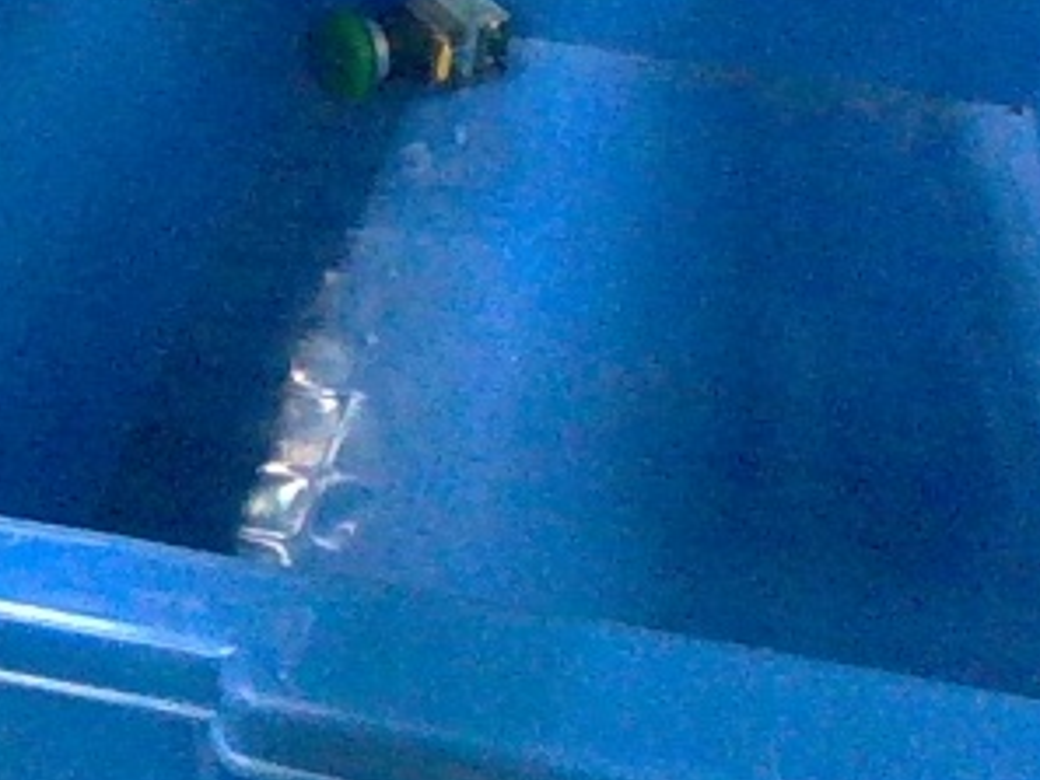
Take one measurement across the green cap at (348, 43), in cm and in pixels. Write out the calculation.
Actual span ≈ 3.7 cm
Endpoints: (348, 12), (348, 99)
Apparent span = 99 - 12 = 87 px
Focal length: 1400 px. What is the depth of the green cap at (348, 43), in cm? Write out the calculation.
Distance = focal length × actual span / apparent span = 1400 × 3.7 / 87 = 59.5 cm
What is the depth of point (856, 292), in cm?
52.1
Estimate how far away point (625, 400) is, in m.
0.474
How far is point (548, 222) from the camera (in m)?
0.545
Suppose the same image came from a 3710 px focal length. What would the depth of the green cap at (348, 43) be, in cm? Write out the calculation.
Distance = focal length × actual span / apparent span = 3710 × 3.7 / 87 = 157.8 cm
